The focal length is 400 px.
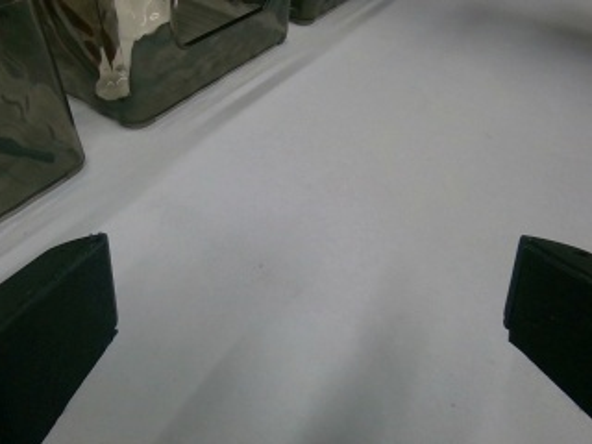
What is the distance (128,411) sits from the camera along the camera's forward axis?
0.385ft

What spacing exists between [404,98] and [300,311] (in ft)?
0.559

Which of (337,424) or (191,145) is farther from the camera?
(191,145)

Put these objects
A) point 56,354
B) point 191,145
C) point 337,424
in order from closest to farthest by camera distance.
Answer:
point 56,354 < point 337,424 < point 191,145

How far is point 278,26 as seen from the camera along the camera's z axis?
27.3 cm

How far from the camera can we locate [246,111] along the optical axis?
0.227 metres

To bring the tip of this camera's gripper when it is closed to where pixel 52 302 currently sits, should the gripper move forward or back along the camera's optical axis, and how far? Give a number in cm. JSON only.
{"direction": "back", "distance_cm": 5.2}

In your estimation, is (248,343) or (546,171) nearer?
(248,343)

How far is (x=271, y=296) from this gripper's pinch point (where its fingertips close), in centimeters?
4.4

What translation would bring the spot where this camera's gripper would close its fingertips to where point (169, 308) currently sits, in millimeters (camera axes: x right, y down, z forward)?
(-49, 23, 27)

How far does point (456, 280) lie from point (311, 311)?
0.063 metres

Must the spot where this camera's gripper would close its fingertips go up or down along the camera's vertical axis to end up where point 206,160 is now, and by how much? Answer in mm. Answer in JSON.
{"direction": "up", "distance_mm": 38}

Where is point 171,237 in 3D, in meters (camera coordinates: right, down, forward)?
(-0.051, 0.006, 0.162)

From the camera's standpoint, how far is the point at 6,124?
5.47 inches

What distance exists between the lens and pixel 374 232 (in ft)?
0.587

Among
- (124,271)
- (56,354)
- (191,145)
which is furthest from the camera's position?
(191,145)

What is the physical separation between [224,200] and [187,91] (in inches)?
3.21

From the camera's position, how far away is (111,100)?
0.642 ft

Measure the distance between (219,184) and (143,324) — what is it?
0.246 feet

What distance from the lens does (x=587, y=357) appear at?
6.9 cm

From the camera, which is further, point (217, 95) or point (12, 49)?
point (217, 95)

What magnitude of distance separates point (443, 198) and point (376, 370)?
9.9cm

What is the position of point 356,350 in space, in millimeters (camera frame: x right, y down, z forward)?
(21, 45, 141)

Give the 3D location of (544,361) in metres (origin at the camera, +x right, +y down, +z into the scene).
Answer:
(0.046, 0.026, 0.077)

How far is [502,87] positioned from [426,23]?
10.3cm

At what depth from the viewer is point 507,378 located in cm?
14.2

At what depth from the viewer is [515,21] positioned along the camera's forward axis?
0.375 m
